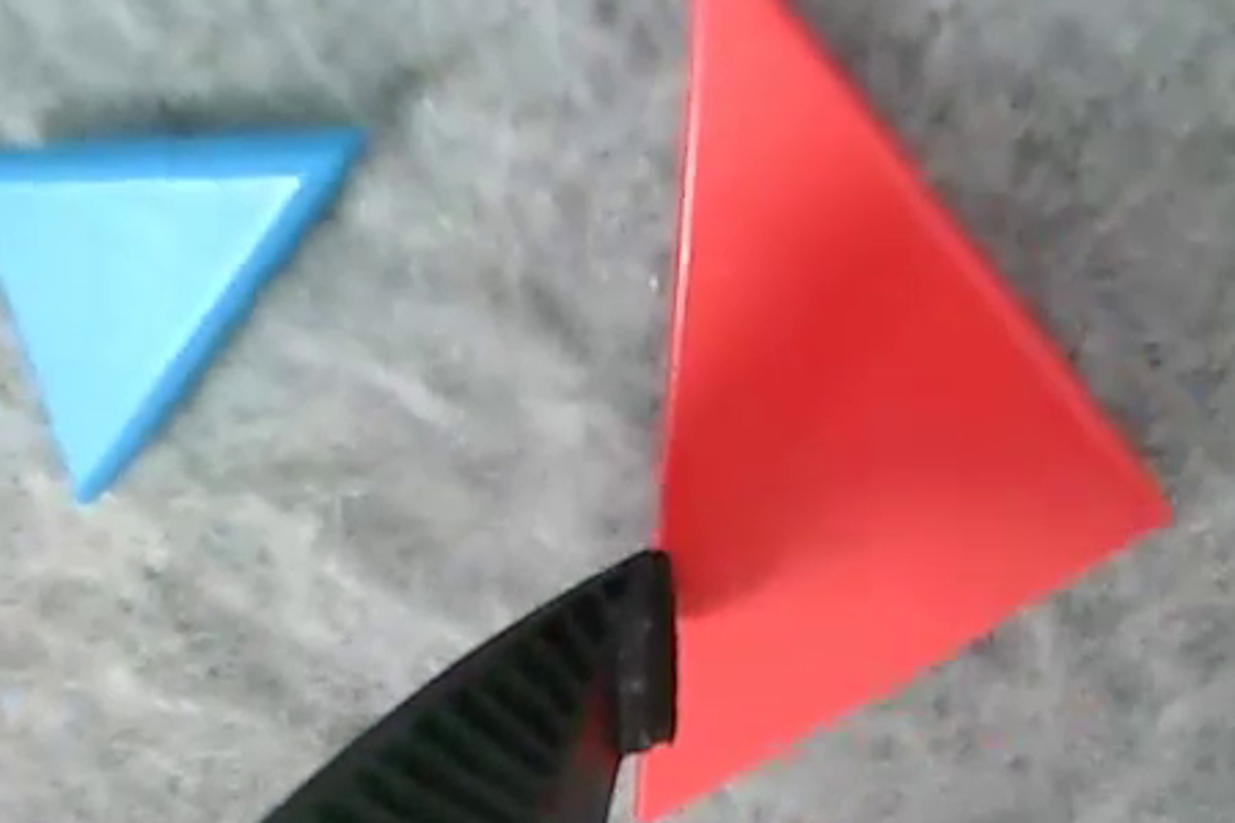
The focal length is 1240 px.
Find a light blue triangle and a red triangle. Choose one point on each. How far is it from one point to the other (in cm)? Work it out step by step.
Light blue triangle: pixel (136, 262), depth ≈ 10.8 cm
Red triangle: pixel (862, 383), depth ≈ 11.5 cm
Gap in the image plane ≈ 6.5 cm
Depth gap = 11.5 − 10.8 = 0.7 cm
Total distance = √(gap in the image plane² + depth gap²) = √(6.5² + 0.7²) = 6.5 cm
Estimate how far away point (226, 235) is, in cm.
10.7
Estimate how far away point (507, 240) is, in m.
0.117
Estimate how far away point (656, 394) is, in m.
0.124
